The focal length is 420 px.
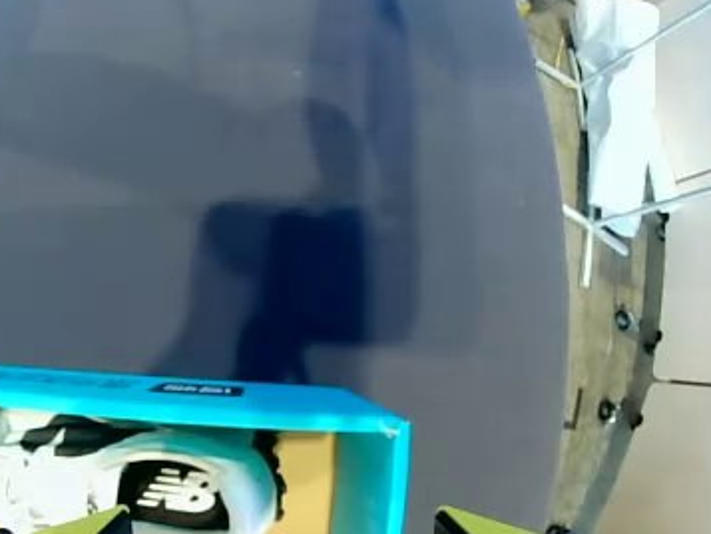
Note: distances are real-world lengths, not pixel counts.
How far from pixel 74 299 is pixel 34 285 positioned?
44mm

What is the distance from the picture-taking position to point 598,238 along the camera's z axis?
139.5cm

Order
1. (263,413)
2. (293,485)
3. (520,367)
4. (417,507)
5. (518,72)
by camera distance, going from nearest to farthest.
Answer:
(263,413) < (293,485) < (417,507) < (520,367) < (518,72)

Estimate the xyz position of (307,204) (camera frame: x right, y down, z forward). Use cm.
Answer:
(-3.9, -5.3, 35.0)

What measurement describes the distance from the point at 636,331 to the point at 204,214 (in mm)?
1648

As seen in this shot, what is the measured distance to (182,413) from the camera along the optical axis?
6.70 inches

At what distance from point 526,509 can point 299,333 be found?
29.0 centimetres

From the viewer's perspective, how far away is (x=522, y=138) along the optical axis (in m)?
0.423

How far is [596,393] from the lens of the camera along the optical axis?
1.286 metres

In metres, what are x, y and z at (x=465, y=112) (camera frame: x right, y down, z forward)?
(0.116, -0.163, 0.410)

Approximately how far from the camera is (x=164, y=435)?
219 millimetres

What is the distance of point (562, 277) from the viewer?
0.403 meters

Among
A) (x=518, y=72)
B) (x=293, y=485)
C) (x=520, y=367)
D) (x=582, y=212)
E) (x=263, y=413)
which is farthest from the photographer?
(x=582, y=212)

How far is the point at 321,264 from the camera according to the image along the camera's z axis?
34.3 cm

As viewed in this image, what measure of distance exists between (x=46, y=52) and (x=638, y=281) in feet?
6.070

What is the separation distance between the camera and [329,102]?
1.229 ft

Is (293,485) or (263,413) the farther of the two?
(293,485)

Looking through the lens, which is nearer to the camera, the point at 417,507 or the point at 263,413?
the point at 263,413

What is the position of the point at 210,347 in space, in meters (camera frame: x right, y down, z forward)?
(-0.113, 0.061, 0.309)

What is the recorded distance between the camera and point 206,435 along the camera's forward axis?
0.238 meters

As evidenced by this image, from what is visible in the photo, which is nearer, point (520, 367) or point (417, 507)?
point (417, 507)

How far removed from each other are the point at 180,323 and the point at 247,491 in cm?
15.7

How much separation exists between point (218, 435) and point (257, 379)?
7.3 centimetres
